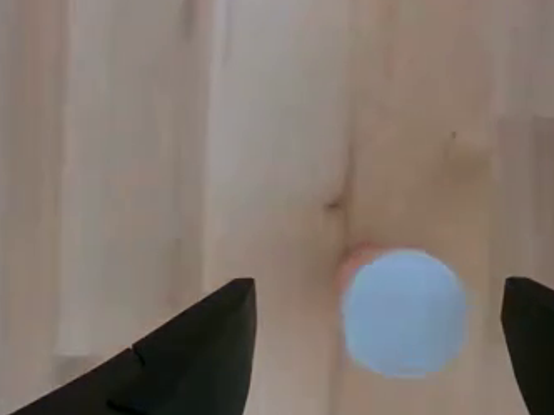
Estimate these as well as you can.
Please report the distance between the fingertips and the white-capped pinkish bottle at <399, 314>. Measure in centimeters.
0.3 centimeters
